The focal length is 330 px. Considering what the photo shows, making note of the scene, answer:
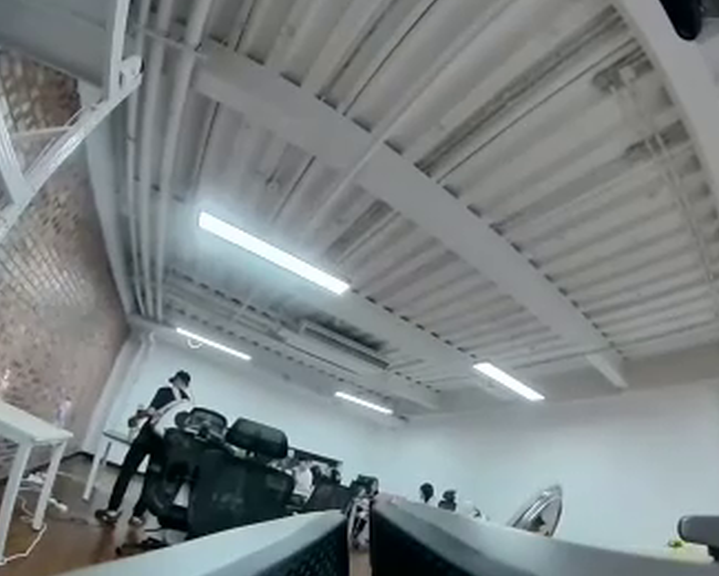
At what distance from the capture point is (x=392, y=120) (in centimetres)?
168.7

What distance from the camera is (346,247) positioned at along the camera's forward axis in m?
2.99

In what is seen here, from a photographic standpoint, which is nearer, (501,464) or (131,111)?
(131,111)

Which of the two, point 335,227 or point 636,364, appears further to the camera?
point 636,364

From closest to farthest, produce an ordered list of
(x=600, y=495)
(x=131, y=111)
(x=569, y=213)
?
(x=131, y=111), (x=569, y=213), (x=600, y=495)

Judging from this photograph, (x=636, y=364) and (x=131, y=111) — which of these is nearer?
(x=131, y=111)

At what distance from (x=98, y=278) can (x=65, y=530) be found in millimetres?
2269

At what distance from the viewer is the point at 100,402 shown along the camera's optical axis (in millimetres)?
4081

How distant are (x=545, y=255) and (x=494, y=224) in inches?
20.37

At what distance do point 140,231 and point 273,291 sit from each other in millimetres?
1615

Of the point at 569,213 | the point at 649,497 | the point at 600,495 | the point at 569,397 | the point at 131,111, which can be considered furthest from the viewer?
the point at 569,397

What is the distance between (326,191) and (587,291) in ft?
7.68

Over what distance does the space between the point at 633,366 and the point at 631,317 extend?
1008 mm

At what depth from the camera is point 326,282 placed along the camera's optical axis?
7.860 ft

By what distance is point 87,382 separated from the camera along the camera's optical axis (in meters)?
3.43

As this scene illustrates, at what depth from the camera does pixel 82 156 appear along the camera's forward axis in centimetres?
170.2

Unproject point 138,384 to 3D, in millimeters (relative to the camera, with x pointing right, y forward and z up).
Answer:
(-3205, 4151, -1293)

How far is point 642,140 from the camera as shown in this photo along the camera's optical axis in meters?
1.52

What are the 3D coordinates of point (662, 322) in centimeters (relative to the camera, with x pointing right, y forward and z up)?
(293.2, 258.5, -21.7)

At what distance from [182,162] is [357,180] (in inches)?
60.58

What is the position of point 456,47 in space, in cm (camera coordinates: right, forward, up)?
(45.8, 145.4, 117.2)

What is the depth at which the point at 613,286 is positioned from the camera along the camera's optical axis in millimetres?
2475

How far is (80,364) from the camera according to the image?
9.966 feet
